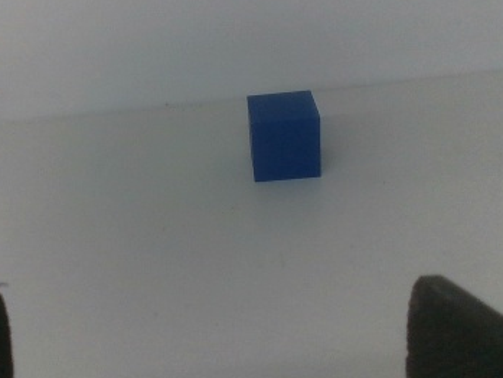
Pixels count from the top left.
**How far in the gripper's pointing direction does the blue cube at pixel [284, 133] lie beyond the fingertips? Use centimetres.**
I'd say 36.2cm.

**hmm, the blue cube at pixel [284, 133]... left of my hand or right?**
right

